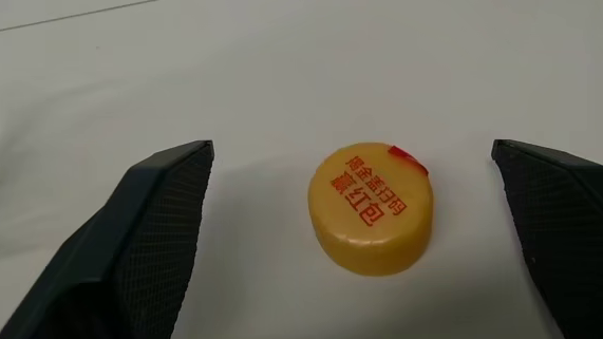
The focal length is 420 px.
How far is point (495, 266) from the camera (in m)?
0.094
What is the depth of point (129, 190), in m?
0.069
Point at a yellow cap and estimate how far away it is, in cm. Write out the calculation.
Position in the image: (371, 193)
Opposite edges: (370, 143), (370, 275)
Apparent size = 275 − 143 = 132 px
Actual size ≈ 3.2 cm
Distance from the camera = focal length × actual size ÷ apparent size = 420 × 3.2 ÷ 132 = 10.2 cm
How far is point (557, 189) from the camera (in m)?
0.075
